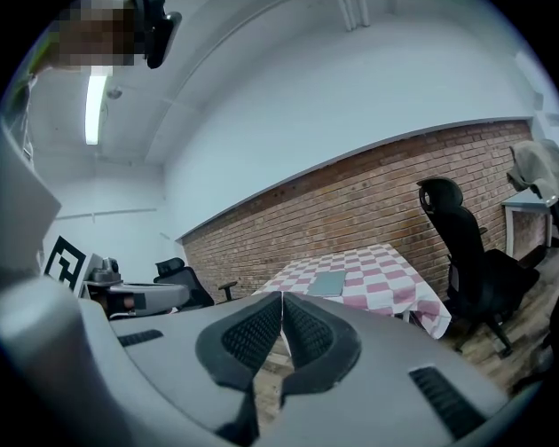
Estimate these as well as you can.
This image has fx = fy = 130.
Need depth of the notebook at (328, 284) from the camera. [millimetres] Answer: Somewhere near 562 millimetres.
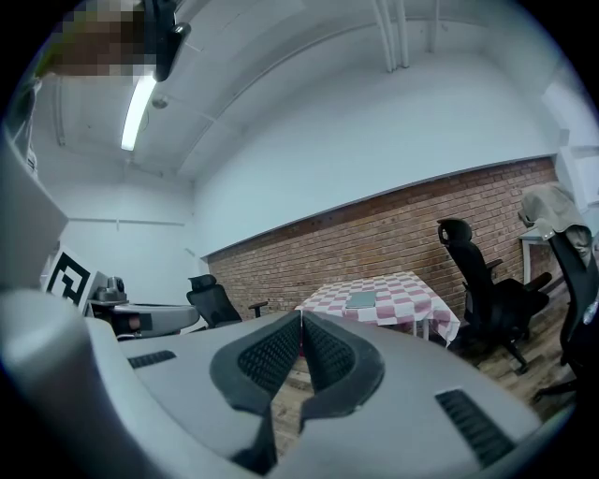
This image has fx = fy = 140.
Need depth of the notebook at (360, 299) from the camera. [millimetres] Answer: Somewhere near 744 millimetres.
